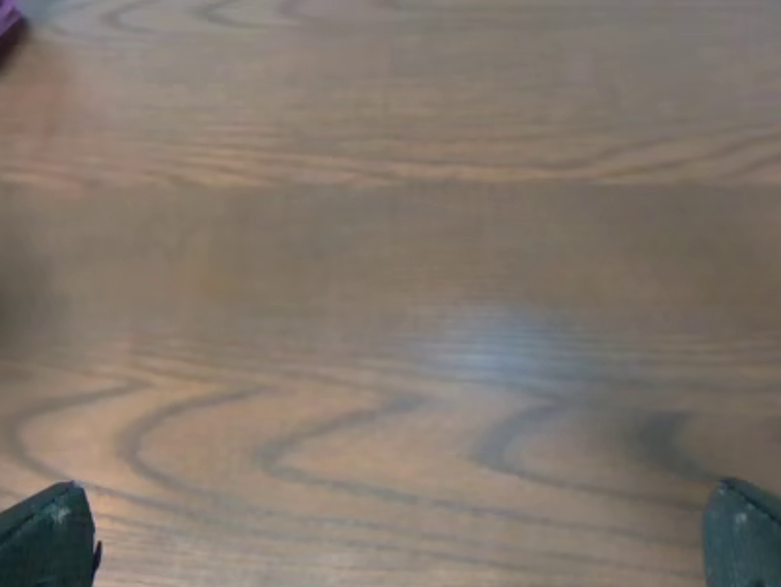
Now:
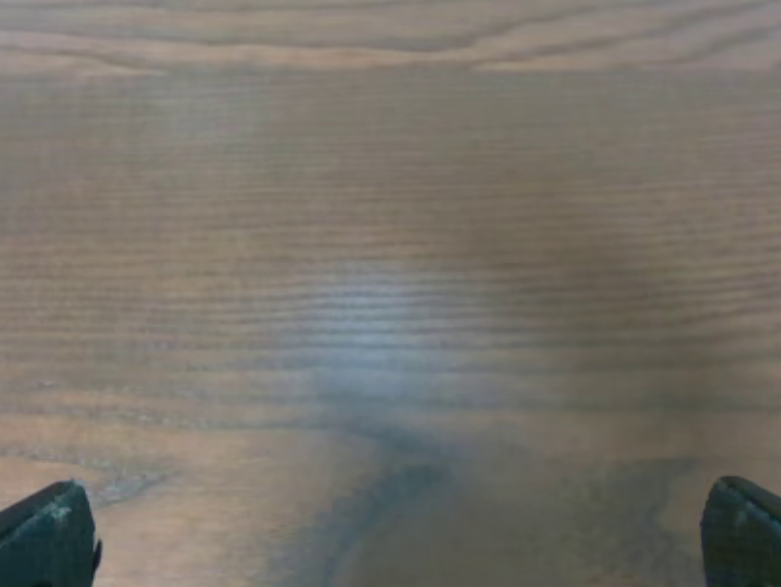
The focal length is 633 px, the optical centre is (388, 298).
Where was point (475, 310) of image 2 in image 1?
[579, 330]
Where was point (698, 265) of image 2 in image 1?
[713, 311]
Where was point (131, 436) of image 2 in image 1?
[404, 383]
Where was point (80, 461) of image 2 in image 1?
[381, 393]
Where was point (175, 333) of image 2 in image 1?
[422, 334]
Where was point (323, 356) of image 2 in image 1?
[497, 350]
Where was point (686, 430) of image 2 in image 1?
[690, 400]
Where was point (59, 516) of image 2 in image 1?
on the gripper
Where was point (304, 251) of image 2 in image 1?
[487, 294]
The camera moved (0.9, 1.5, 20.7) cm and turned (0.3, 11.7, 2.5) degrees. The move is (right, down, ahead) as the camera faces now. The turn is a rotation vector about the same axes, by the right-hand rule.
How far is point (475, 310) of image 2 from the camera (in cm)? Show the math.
Same point in image 1: (579, 330)
Lens distortion: small
With the camera's turn undone = (579, 330) rotated by (-0.3, -11.7, -2.5) degrees = (446, 327)
Parallax in x = 446 − 475 = -29 px
Pixels from centre = 446 − 388 = 58 px
Depth = (focal length × move right − pixels from centre × move ahead) ÷ parallax = (633 × 0.9 − 58 × 20.7) ÷ (-29) = (569.7 − 1200.6) ÷ (-29) = -630.9 ÷ (-29) = 21.8 cm
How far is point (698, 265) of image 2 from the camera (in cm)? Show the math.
Same point in image 1: (713, 311)
Lens distortion: small
With the camera's turn undone = (713, 311) rotated by (-0.3, -11.7, -2.5) degrees = (564, 303)
Parallax in x = 564 − 698 = -134 px
Pixels from centre = 564 − 388 = 176 px
Depth = (focal length × move right − pixels from centre × move ahead) ÷ parallax = (633 × 0.9 − 176 × 20.7) ÷ (-134) = (569.7 − 3643.2) ÷ (-134) = -3073.5 ÷ (-134) = 22.9 cm
